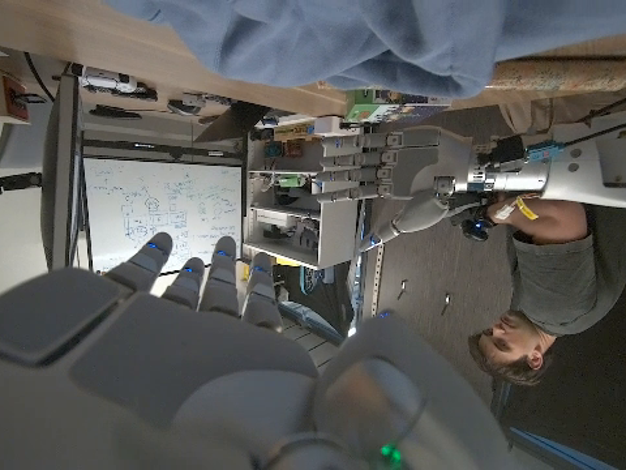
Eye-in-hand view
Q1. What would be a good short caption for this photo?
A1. Robot hands in a workshop

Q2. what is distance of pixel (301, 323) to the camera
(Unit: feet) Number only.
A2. 9.4

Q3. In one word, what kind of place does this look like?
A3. Lab

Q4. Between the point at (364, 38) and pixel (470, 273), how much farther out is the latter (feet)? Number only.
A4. 5.4

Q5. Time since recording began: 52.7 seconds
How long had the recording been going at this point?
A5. The recording had been going for 52.7 seconds.

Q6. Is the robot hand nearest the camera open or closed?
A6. The nearest hand is open, with its fingers extended.

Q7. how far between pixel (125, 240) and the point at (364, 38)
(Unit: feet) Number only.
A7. 6.5

